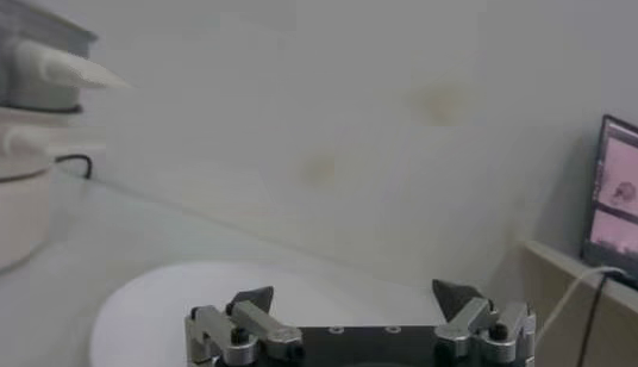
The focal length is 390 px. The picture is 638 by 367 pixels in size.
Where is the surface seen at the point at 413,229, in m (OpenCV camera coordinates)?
(0.173, 0.084, 0.704)

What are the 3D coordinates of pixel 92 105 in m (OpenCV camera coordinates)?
(-0.366, -0.125, 0.653)

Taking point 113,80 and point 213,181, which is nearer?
point 113,80

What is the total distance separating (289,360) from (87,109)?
0.650 metres

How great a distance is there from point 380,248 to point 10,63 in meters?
0.569

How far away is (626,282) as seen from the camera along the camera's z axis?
496 millimetres

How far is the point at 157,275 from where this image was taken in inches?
15.46

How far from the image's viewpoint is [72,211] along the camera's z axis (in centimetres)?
52.8

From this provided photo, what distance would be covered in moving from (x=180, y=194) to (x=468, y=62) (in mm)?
541

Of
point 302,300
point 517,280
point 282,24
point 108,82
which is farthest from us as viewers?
point 517,280

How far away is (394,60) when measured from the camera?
663 millimetres

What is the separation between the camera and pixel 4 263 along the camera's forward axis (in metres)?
0.349

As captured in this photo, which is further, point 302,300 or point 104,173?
point 104,173

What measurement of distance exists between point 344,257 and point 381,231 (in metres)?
0.082

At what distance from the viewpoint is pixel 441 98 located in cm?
67.4

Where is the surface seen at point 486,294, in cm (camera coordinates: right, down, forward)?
(32.2, 21.4, 73.0)

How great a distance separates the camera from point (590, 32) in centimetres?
66.8

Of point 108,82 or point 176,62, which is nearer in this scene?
point 108,82

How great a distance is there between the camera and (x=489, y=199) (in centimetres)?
70.4

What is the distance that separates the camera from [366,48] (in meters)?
0.658

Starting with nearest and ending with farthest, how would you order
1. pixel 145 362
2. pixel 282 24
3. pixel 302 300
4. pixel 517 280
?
pixel 145 362 < pixel 302 300 < pixel 282 24 < pixel 517 280

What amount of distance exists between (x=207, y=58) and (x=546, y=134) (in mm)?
605

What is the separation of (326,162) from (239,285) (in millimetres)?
296
